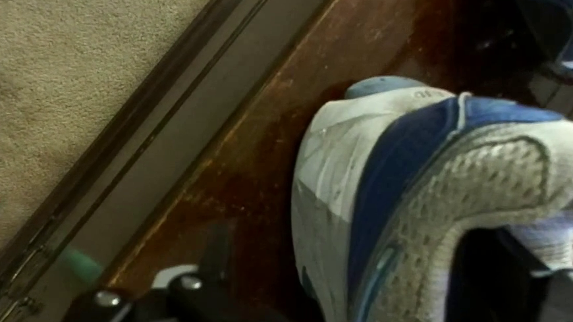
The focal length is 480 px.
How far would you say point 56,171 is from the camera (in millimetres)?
873

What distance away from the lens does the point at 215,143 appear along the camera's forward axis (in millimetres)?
198

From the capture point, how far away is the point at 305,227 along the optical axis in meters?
0.195

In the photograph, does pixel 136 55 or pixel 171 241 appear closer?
pixel 171 241

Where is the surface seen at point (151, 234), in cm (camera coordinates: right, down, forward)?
(-5.4, 3.0, 19.0)

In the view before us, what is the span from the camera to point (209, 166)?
19.6 centimetres

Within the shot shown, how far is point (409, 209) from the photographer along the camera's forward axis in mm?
148

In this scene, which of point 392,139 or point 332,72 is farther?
point 332,72

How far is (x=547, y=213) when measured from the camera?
0.134 metres

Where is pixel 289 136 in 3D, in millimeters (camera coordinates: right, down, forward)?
(1, -10, 209)

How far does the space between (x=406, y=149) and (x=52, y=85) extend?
85.2cm

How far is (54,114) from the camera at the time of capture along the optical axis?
867mm

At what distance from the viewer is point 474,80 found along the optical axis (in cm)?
24.5

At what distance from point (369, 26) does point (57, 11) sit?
0.811 metres

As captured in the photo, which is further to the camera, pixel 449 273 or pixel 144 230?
pixel 144 230

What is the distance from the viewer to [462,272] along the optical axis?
16.6 cm

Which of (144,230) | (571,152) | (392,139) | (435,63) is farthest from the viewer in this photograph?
(435,63)

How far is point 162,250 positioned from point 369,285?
0.087 m

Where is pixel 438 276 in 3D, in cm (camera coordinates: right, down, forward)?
(4.4, 3.4, 14.3)

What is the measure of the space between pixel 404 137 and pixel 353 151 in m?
0.022

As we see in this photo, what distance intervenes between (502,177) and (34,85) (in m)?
0.891

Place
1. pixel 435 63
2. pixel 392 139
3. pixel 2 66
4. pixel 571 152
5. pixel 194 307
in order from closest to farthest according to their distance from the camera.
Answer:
1. pixel 194 307
2. pixel 571 152
3. pixel 392 139
4. pixel 435 63
5. pixel 2 66
